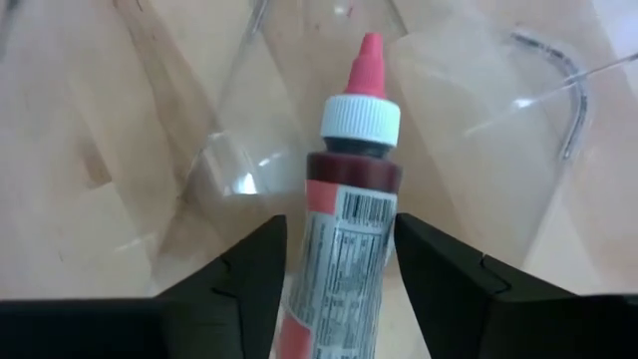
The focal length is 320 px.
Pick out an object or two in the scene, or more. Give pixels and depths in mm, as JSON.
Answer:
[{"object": "small bottle", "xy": [344, 234], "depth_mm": 97}]

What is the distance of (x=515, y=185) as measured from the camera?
0.450 ft

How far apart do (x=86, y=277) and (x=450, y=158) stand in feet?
0.554

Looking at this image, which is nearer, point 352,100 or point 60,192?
point 352,100

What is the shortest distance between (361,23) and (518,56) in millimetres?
68

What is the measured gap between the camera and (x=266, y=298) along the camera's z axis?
0.078 metres

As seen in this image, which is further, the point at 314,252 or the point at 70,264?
the point at 70,264

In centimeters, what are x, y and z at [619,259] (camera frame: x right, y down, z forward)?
(12.7, 3.5, 13.6)

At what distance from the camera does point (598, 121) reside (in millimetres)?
136

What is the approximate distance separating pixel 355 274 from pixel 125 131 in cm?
11.8

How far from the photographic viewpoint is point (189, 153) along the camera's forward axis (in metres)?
0.142

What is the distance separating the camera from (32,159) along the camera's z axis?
14.5cm

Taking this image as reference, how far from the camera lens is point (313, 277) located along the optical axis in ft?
0.325

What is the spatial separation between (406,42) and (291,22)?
0.050 meters

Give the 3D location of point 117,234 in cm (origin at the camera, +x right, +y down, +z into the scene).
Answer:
(-9.0, 2.5, 14.4)

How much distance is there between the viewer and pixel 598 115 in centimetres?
13.6

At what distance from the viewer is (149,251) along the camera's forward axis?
14.3 cm
